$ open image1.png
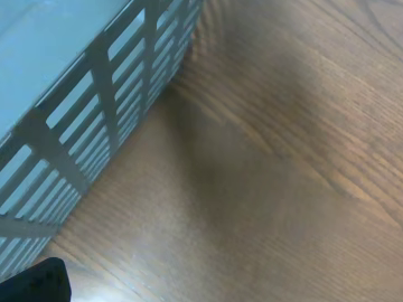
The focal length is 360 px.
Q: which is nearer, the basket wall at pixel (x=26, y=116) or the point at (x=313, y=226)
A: basket wall at pixel (x=26, y=116)
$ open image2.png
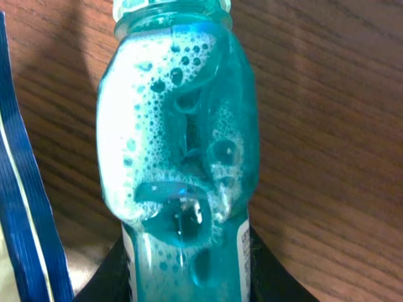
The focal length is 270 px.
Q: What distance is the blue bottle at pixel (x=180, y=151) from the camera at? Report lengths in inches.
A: 2.6
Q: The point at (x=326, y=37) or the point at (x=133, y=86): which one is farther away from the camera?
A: point at (x=326, y=37)
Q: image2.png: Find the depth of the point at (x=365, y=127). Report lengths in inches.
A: 4.7
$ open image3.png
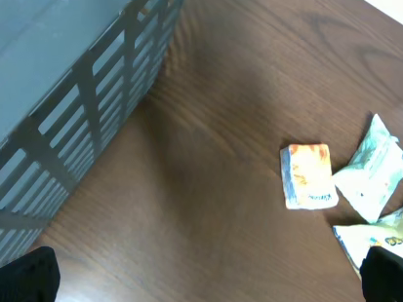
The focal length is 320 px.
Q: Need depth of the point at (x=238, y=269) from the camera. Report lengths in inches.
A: 13.5
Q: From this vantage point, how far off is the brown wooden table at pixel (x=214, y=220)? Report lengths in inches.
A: 13.9
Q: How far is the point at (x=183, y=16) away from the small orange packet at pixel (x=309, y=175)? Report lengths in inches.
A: 10.3
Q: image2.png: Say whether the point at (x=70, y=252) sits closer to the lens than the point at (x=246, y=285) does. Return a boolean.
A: False
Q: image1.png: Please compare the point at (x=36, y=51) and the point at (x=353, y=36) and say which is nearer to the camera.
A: point at (x=36, y=51)
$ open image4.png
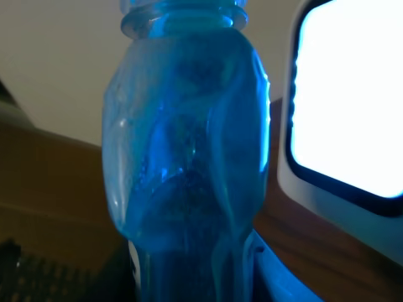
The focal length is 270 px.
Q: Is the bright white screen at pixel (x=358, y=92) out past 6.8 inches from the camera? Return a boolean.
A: False
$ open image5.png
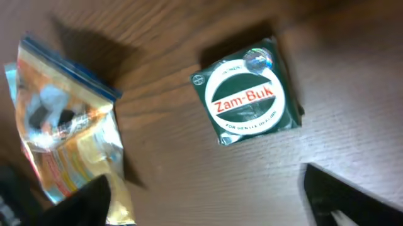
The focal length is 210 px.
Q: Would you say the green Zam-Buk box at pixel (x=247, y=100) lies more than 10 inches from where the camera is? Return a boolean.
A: False
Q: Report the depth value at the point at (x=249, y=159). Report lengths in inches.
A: 7.4
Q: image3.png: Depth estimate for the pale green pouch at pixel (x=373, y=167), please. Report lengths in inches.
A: 14.6
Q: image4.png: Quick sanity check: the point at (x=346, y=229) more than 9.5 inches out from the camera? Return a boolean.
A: False
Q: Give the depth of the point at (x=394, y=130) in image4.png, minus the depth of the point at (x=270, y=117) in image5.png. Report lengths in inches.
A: -1.7
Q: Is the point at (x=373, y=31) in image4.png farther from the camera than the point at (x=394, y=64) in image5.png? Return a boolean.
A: False
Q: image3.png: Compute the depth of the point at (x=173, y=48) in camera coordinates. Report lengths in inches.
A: 15.9
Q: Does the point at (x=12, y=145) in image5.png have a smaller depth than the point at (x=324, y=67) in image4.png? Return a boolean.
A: False
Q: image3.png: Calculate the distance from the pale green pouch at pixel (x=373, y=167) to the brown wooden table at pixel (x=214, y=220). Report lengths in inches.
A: 7.8
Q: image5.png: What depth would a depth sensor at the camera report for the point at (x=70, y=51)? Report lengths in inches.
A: 9.2
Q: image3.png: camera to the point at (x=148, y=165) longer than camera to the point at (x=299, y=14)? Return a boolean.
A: False
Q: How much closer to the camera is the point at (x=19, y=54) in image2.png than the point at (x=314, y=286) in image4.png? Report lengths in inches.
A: 3.0
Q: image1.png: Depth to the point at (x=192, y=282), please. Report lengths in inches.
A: 13.2
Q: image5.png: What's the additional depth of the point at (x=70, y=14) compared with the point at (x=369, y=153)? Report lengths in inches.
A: 2.8
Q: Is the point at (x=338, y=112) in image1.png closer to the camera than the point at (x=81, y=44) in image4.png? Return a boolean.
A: False
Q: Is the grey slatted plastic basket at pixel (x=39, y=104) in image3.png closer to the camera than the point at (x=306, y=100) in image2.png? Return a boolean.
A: True
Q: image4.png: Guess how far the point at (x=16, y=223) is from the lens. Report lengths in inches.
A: 26.3
